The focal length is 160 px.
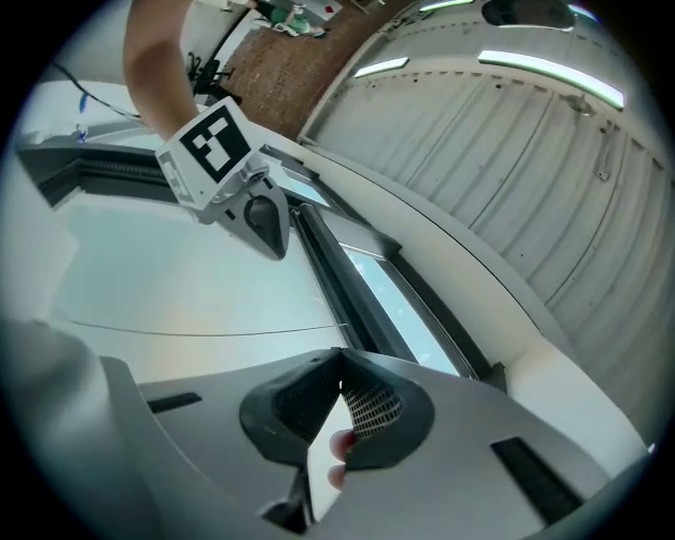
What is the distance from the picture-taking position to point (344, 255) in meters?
0.38

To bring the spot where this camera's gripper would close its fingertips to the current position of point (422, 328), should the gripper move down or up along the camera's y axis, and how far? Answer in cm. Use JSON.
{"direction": "down", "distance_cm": 20.1}

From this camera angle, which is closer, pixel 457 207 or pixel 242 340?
pixel 242 340

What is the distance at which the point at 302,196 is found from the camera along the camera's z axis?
0.55 meters

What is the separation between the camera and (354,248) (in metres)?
0.81

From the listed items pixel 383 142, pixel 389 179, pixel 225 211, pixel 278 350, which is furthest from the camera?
pixel 383 142

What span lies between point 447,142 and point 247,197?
177.9 cm

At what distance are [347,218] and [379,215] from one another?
2.072 ft

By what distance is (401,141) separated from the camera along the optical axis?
4.703 ft

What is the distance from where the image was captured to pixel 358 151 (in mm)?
1929

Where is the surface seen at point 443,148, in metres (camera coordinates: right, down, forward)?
(0.943, -1.120, 1.090)

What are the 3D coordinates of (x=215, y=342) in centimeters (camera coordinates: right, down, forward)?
(-17.8, 10.3, 18.2)

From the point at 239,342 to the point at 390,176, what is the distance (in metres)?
1.87

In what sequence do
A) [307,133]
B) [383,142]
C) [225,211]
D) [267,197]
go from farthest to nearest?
[307,133] > [383,142] > [267,197] > [225,211]

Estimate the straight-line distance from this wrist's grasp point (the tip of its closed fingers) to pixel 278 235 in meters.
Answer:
0.17

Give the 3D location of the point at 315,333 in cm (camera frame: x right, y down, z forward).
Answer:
(-4.8, 12.4, 29.8)

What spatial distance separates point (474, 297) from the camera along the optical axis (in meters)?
0.68

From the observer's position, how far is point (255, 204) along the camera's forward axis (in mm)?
188

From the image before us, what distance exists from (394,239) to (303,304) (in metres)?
0.93

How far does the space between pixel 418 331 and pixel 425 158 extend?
1551 millimetres

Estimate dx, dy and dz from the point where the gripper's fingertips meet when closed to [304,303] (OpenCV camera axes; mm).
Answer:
(-72, 18, 233)

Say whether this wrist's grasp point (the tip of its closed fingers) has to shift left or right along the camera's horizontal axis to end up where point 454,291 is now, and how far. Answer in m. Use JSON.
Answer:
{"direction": "right", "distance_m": 0.633}

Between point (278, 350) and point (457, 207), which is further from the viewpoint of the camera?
point (457, 207)

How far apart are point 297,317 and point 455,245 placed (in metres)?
0.92

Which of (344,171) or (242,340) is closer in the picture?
(242,340)

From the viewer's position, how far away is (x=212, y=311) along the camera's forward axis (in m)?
0.21

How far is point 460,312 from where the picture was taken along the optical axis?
72.2 centimetres
